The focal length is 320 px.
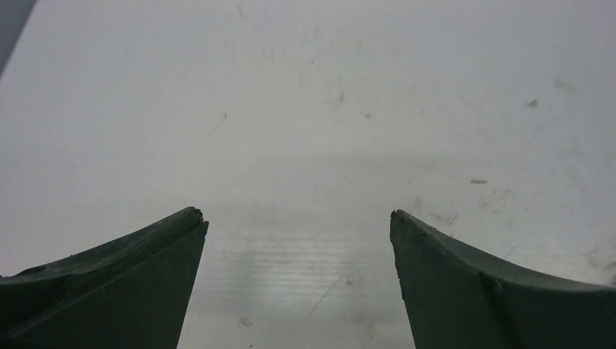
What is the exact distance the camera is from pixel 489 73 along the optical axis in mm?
288

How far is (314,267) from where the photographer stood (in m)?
0.220

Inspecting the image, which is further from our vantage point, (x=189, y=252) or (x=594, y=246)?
(x=594, y=246)

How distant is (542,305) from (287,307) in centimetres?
17.9

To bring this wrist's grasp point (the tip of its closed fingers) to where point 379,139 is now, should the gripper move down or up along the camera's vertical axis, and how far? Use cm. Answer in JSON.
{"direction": "up", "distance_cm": 4.9}

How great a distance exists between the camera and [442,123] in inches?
10.48

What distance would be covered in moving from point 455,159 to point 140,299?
0.785 ft

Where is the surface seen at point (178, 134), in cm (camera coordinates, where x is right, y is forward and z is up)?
(-10.6, 26.0, 3.7)

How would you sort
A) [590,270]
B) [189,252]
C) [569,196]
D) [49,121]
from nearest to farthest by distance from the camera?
[189,252] → [590,270] → [569,196] → [49,121]

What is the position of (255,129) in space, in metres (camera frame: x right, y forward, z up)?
(-0.042, 0.262, 0.041)

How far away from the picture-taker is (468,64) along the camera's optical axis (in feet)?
0.958

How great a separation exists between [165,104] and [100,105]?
0.057m

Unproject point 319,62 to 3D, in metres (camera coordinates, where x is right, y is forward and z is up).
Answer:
(0.013, 0.290, 0.107)

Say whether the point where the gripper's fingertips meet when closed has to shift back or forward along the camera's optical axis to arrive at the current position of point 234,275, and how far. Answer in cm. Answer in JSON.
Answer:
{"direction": "forward", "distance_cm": 6.8}

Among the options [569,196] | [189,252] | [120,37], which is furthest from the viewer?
[120,37]

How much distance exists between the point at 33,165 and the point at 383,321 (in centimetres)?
29.2

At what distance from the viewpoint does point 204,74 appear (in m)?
0.284

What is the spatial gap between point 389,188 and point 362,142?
0.146 ft

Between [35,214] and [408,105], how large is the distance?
0.308 meters

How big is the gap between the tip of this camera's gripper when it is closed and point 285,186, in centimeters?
9.5

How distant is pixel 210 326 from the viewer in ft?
0.671

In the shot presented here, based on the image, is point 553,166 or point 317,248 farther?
point 553,166

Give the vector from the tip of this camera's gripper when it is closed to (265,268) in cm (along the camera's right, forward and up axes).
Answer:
(-2.3, 7.0, -4.6)

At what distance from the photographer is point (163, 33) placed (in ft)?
0.992

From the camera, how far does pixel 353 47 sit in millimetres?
298

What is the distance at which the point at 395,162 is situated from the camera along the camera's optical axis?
0.252m

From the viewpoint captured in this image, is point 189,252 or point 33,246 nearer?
point 189,252
